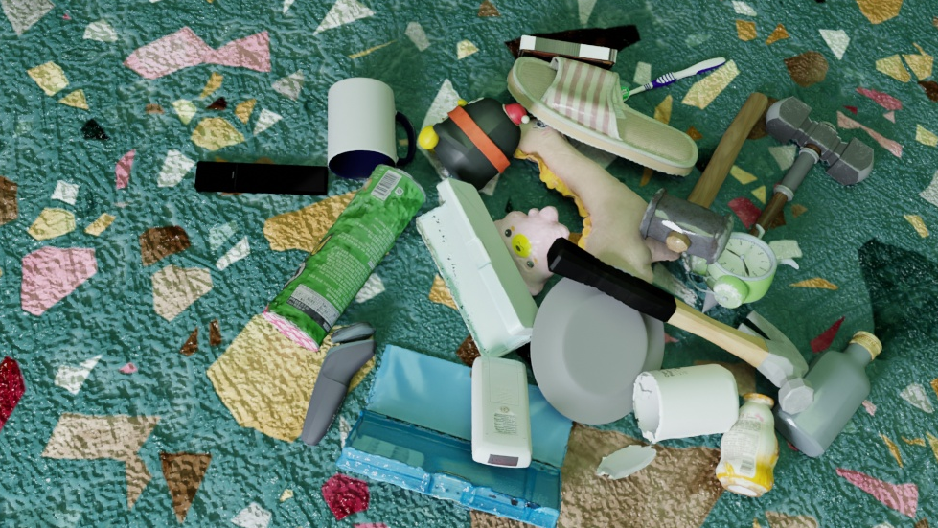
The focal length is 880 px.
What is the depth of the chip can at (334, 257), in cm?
99.0
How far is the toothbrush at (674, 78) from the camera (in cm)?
117.9
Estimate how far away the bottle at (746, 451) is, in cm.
97.9
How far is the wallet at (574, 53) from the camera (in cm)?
113.9
